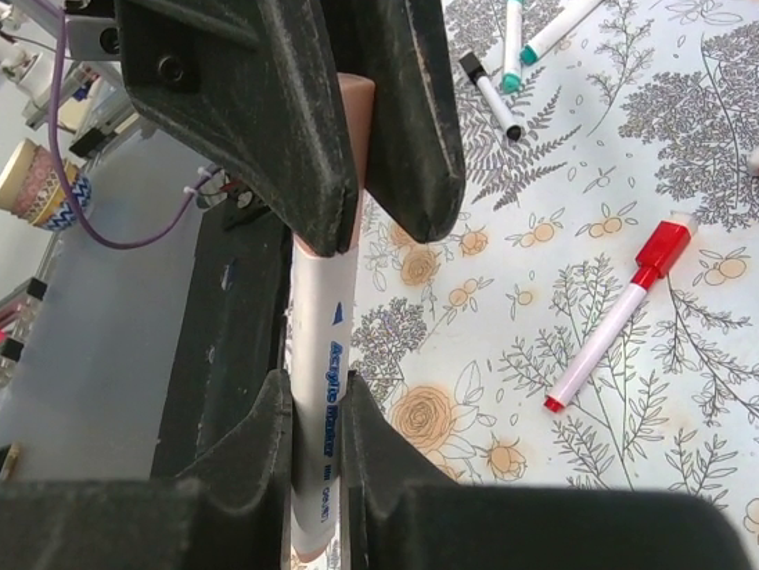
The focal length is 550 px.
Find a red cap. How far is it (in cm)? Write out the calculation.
Position in the image: (675, 232)
Edge pixels: (648, 239), (676, 259)
Size in the image = sqrt((676 - 648)^2 + (259 - 239)^2) = 34 px
Real size ≈ 1.5 cm
Distance = focal length * real size / size in the image = 550 * 1.5 / 34 = 24.3 cm
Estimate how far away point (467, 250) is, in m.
0.341
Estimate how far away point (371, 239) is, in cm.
40.3
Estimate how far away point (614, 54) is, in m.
0.340
